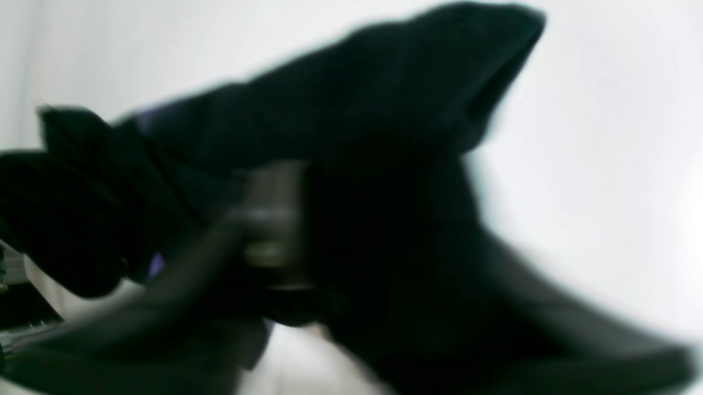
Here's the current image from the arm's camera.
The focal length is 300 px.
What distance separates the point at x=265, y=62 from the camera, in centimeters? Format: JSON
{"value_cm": 18.1}
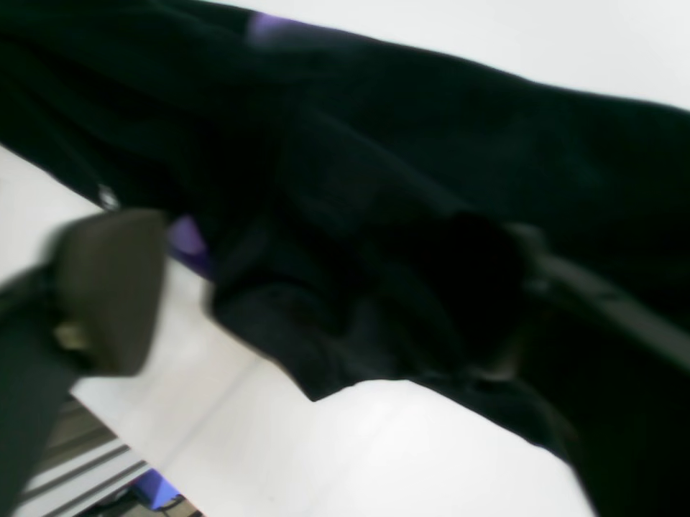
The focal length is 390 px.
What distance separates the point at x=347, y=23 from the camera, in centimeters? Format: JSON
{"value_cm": 19.4}
